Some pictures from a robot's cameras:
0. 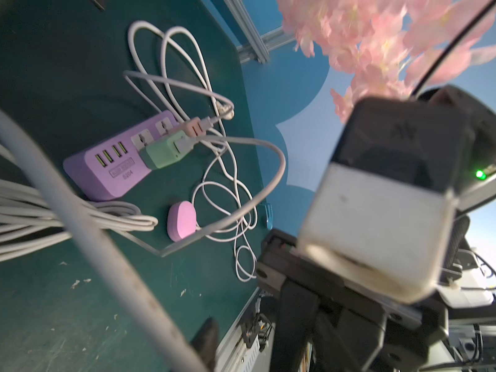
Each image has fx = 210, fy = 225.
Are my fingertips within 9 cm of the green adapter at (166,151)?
no

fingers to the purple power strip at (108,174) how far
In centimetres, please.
20.7 cm

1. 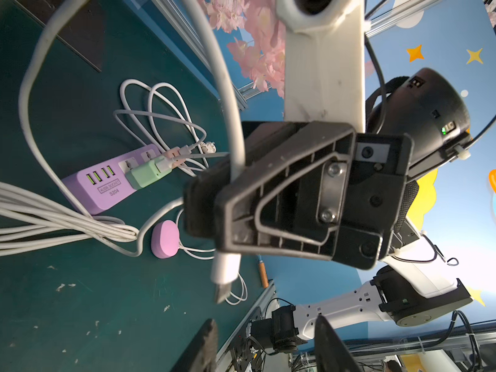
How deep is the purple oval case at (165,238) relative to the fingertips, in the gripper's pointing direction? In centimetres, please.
20.9 cm

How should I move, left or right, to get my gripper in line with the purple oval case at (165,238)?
left

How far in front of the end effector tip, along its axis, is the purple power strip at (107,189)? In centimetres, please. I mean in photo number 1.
17.2 cm

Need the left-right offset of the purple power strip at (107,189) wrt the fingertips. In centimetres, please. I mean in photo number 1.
left by 19.4 cm

